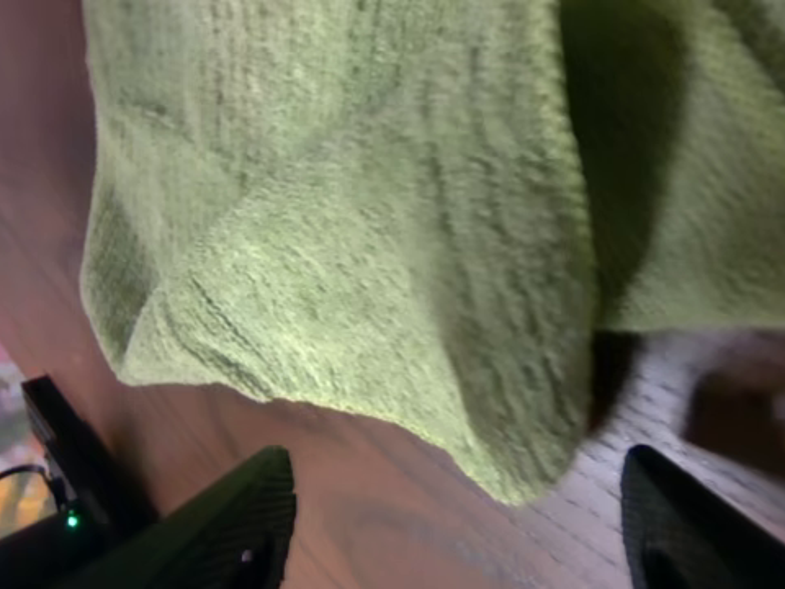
the green cloth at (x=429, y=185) forward offset from the jaw tips along the tool axis	0.024 m
left/right shift for the green cloth	left by 0.004 m
